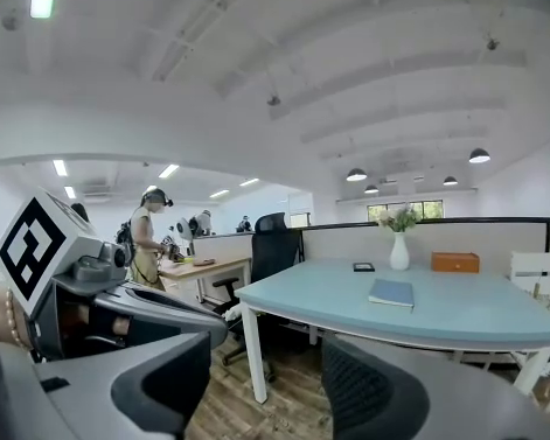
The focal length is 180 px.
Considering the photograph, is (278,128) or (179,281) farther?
(278,128)

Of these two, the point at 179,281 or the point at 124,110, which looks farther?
the point at 124,110

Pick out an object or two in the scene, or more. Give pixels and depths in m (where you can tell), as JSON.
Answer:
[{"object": "book", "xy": [390, 292], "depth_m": 0.540}, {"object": "white vase", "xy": [401, 252], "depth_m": 0.811}, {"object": "orange box", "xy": [455, 263]}]

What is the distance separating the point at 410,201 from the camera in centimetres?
540.5

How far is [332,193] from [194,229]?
191.87 inches

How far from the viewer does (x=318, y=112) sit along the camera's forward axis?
377.5 cm

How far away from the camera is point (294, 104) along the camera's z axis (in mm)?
3501

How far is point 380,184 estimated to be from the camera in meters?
5.994

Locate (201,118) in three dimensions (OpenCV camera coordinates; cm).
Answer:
(-114.7, -167.1, 257.9)

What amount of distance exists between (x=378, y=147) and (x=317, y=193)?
2310 mm

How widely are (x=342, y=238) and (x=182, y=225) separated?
225.4 cm

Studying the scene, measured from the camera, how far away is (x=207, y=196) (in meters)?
5.891

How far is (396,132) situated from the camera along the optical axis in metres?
4.075

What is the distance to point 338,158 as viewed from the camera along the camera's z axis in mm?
5330

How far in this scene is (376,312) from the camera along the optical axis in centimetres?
44.3

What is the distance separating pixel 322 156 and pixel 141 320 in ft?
19.088

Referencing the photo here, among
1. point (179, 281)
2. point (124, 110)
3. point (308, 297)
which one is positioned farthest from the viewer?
point (124, 110)

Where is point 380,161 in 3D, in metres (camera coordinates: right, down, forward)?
(3.390, -1.965, 5.303)
